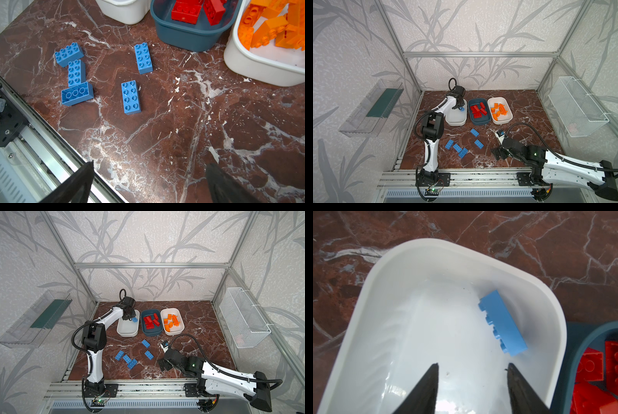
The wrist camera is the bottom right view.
What is the full left/right, up/down, forward/back move of the jaws toward the teal tub at x=588, y=343?
Answer:
right 9.9 cm, up 0.6 cm and forward 1.9 cm
